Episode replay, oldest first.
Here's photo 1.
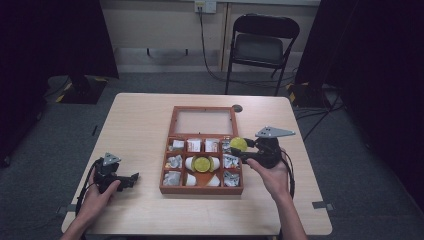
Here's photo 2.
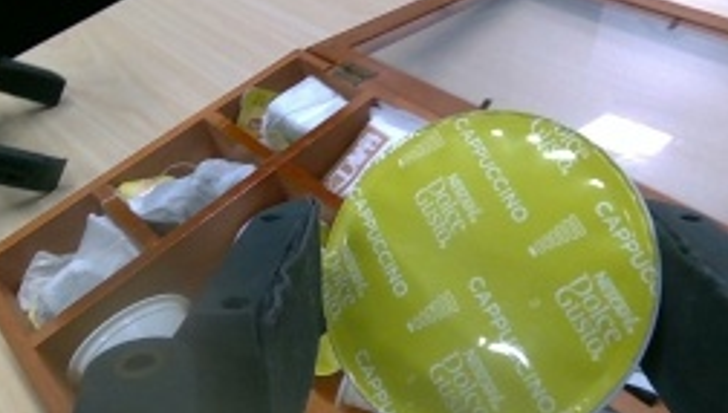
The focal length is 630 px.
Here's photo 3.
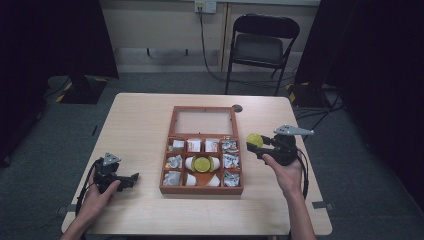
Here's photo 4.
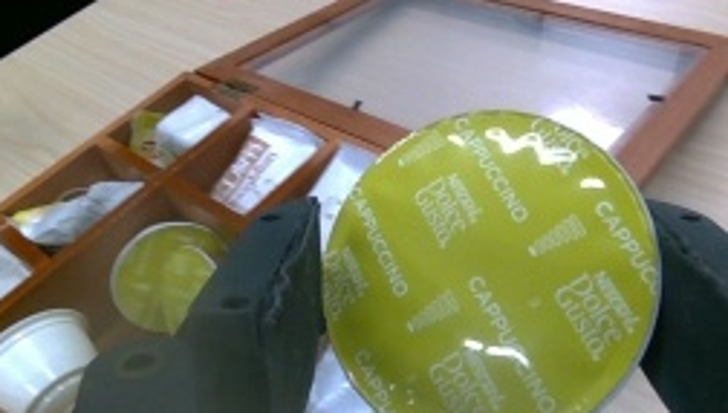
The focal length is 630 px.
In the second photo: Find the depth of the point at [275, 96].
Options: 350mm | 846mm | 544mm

350mm

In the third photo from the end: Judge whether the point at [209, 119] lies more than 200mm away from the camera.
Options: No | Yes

Yes

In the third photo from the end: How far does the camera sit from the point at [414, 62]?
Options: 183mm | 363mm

363mm

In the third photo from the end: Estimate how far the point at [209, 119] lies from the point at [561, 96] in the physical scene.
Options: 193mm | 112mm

193mm

